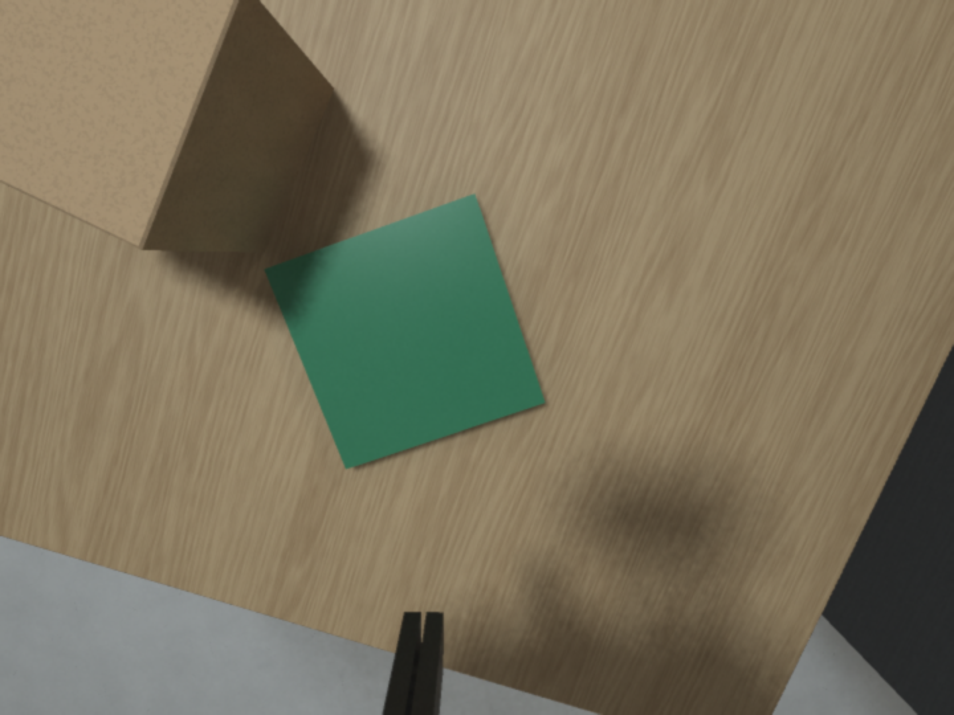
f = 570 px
Does the tile at x=407, y=333 lie closer than 12 inches to the tips of the claw? (Y/N)
Y
Does point x=191, y=564 lie closer than 20 inches to the tips of the claw? (Y/N)
Y
Does point x=304, y=88 lie closer than 20 inches to the tips of the claw? (Y/N)
Y
Does point x=367, y=19 lie closer than 5 inches to the tips of the claw? (Y/N)
N
